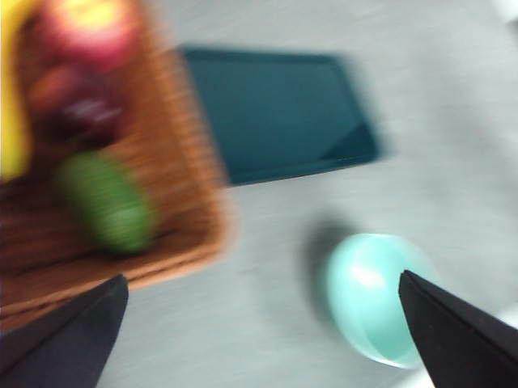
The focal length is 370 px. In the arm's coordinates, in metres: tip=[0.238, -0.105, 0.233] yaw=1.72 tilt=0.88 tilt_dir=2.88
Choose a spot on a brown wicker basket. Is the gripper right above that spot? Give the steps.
Brown wicker basket: pixel (49, 264)
Going straight down, the gripper lands at: (153, 329)
Gap right in the picture ≈ -0.082 m
Gap up in the picture ≈ 0.043 m
Picture right, in the arm's axes = (cos(yaw), sin(yaw)) = (cos(1.72), sin(1.72)) = (-0.149, 0.989)
Picture up, in the arm's axes = (-sin(yaw), cos(yaw)) = (-0.989, -0.149)
Move = gap right × picture right + gap up × picture up = -0.082 × (-0.149, 0.989) + 0.043 × (-0.989, -0.149) = (-0.030, -0.088) m
New position = tip + move = (0.238, -0.105) + (-0.030, -0.088) = (0.208, -0.193) m
Length of the move = √((-0.030)² + (-0.088)²) = 0.093 m
Lined up (within 0.02 m)? 0.093 ≥ 0.02, so no
